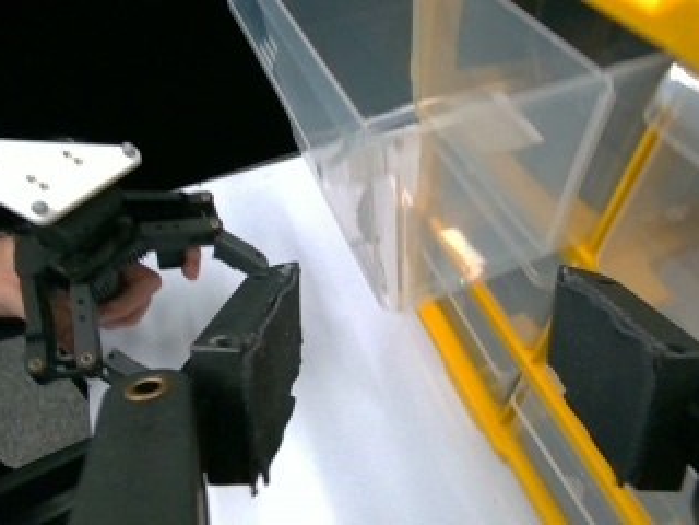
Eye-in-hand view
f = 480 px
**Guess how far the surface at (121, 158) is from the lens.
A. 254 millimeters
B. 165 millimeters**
A. 254 millimeters

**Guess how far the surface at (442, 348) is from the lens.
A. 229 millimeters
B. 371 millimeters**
B. 371 millimeters

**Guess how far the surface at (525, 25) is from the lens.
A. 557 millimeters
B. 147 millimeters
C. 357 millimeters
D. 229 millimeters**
B. 147 millimeters

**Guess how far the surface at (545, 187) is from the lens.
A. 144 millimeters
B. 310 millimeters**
A. 144 millimeters

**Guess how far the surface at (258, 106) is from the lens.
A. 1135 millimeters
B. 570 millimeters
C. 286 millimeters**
A. 1135 millimeters

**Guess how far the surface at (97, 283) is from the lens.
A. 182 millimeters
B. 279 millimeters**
B. 279 millimeters

